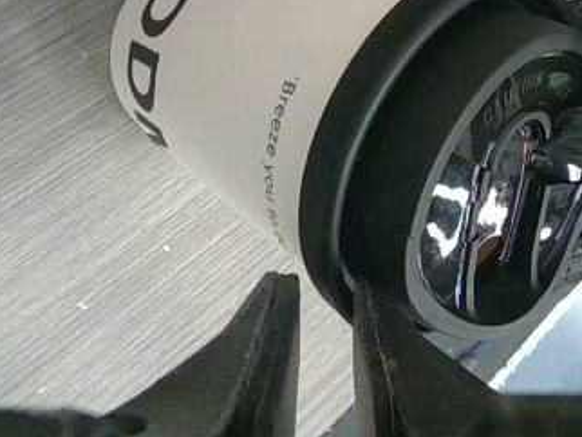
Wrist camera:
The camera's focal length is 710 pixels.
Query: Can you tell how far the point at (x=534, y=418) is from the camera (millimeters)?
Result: Around 34 millimeters.
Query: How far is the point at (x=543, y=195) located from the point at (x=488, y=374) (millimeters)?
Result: It comes to 369 millimeters.
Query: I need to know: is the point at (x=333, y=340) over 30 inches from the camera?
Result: no
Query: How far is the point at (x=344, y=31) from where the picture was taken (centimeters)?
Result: 13.5 centimeters from the camera.
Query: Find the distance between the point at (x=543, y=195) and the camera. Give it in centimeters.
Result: About 15.8 centimeters from the camera.
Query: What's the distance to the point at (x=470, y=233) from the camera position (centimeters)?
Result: Approximately 15.0 centimeters.
